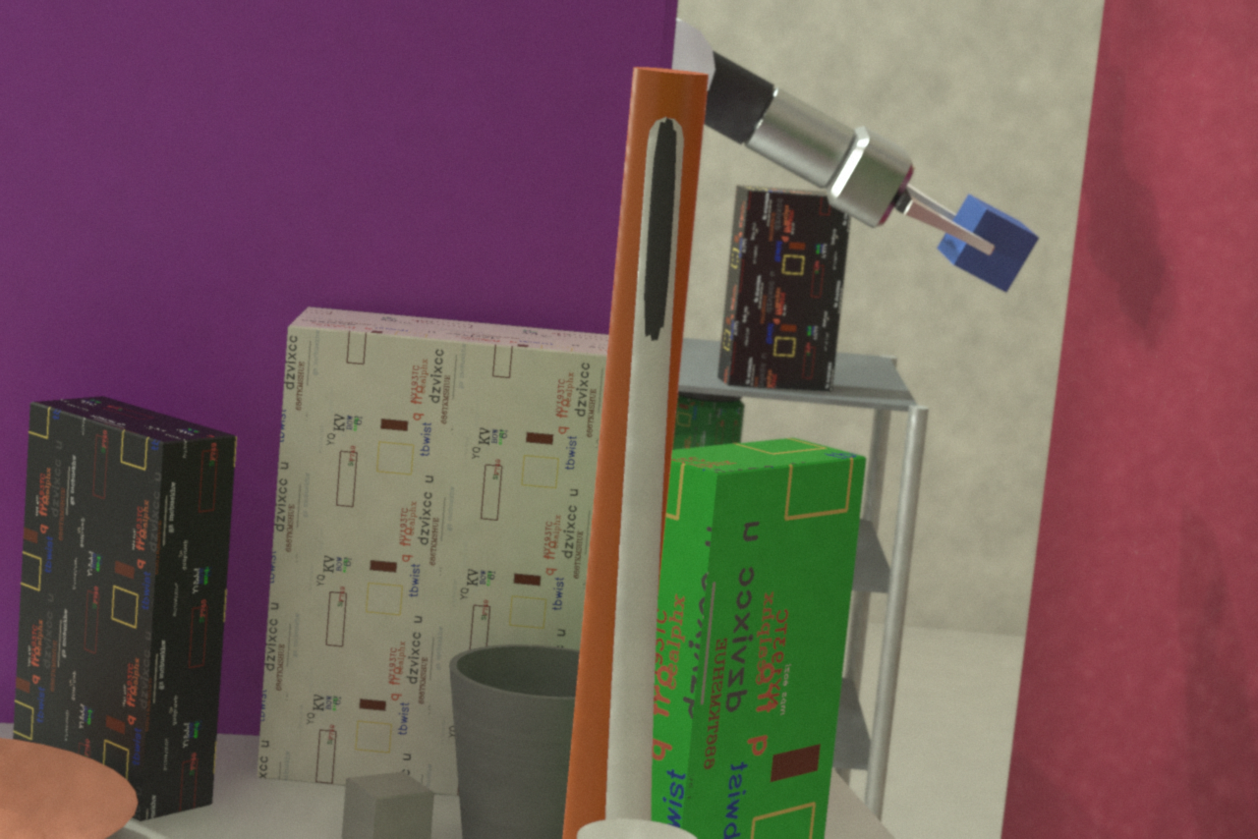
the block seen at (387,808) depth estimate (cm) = 104.4
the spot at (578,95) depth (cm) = 115.4
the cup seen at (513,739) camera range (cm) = 103.5
